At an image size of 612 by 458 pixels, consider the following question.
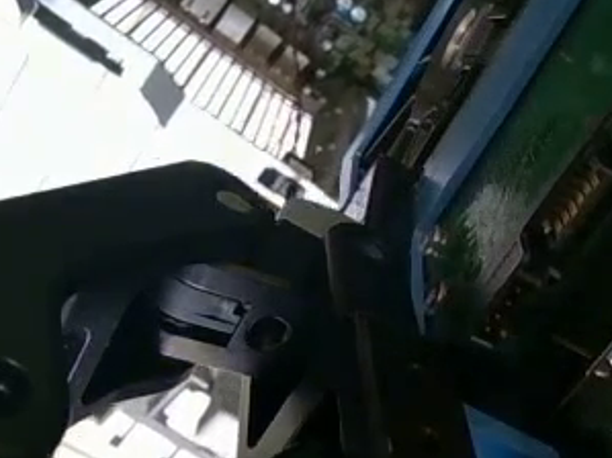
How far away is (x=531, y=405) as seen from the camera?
0.113m

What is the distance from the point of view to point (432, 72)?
0.164 metres

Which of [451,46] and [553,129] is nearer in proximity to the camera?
[553,129]

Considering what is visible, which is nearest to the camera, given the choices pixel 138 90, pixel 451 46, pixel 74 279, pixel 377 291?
pixel 74 279

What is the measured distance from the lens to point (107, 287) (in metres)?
0.097

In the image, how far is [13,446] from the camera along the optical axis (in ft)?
0.225

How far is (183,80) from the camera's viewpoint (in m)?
0.375

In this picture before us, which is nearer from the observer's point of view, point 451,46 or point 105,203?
point 105,203

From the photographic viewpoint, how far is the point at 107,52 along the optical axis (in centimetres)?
33.8

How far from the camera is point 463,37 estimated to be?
15.5 cm

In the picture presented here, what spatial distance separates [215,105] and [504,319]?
0.278 meters

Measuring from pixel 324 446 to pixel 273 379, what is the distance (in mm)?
25

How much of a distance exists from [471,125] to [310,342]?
4.7 centimetres

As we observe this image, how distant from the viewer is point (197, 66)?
15.65 inches

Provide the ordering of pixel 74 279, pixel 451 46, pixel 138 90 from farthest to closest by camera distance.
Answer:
pixel 138 90 > pixel 451 46 > pixel 74 279

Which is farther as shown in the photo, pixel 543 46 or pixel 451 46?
pixel 451 46

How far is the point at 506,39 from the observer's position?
0.133 metres

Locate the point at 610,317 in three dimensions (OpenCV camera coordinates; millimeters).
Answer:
(41, 12, 106)

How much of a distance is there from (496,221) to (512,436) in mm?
31

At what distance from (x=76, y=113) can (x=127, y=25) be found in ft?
0.154

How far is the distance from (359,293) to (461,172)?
35mm

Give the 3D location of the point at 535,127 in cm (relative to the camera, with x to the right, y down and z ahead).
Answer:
(3.3, -1.5, 11.5)

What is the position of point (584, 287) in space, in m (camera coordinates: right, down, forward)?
(0.037, 0.008, 0.106)
